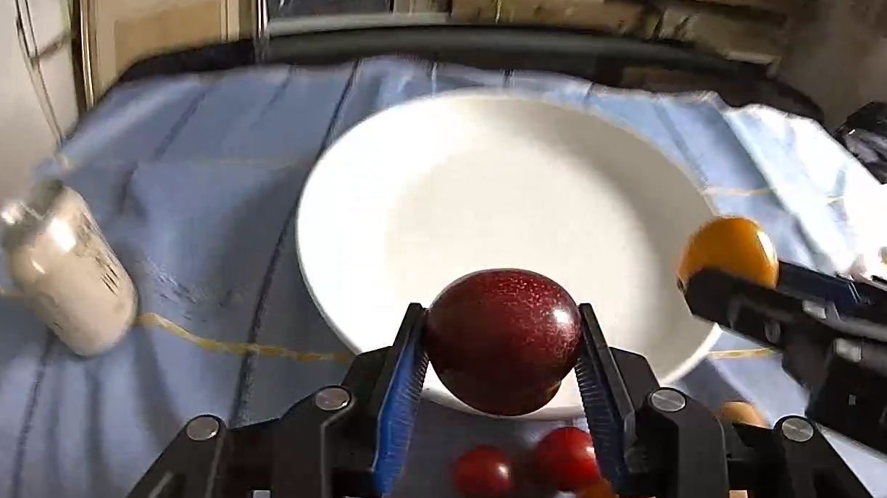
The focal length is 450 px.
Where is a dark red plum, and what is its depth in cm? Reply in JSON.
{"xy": [504, 340], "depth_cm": 10.0}
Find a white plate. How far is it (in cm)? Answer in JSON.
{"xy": [500, 195], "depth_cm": 30.6}
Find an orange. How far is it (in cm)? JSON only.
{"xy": [728, 253], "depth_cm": 13.5}
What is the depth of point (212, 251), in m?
0.241
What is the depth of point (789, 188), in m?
0.369
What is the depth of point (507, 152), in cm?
33.5
